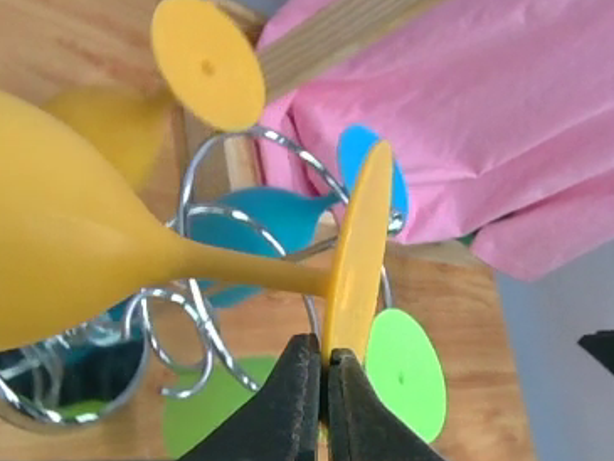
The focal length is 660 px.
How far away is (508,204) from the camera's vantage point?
73.0cm

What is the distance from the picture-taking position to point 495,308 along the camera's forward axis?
1069 millimetres

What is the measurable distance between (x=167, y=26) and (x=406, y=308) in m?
0.61

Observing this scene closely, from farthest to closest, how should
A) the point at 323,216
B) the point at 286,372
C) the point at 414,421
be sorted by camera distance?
the point at 323,216
the point at 414,421
the point at 286,372

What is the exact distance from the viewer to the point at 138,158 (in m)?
0.41

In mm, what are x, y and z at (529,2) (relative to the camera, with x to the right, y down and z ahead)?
(217, -222, 649)

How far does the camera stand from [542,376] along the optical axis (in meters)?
1.08

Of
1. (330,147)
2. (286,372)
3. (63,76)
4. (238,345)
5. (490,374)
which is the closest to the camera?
(286,372)

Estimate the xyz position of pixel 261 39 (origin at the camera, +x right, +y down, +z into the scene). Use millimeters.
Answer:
(-48, -204, 722)

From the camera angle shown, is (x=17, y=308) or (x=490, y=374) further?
(x=490, y=374)

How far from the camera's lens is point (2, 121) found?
17.0 cm

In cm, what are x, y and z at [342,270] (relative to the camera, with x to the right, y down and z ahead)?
(0.8, 0.9, 15.5)

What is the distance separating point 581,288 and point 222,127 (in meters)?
0.89

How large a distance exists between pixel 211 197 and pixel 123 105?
9.42 inches

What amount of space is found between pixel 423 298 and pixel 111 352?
509mm

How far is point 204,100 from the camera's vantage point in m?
0.34

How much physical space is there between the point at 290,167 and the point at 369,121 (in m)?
0.11

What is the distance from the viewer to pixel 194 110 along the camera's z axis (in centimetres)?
32.7

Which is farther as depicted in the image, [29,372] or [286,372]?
[29,372]

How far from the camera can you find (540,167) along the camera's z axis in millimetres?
704

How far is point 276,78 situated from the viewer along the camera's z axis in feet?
2.00

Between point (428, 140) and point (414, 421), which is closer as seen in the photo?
point (414, 421)

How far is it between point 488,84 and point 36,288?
62.0cm
